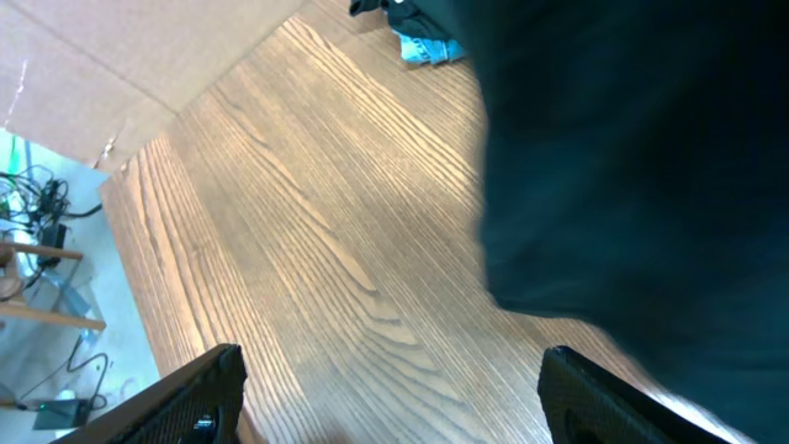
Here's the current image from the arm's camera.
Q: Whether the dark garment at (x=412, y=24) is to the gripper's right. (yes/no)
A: yes
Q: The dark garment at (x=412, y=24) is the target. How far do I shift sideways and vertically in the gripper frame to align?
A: 22 millimeters right; 86 millimeters up.
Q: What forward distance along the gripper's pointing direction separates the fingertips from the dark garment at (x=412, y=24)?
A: About 441 millimeters.
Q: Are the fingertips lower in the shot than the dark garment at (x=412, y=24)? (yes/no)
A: Yes.
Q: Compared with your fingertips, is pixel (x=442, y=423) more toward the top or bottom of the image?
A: Bottom.
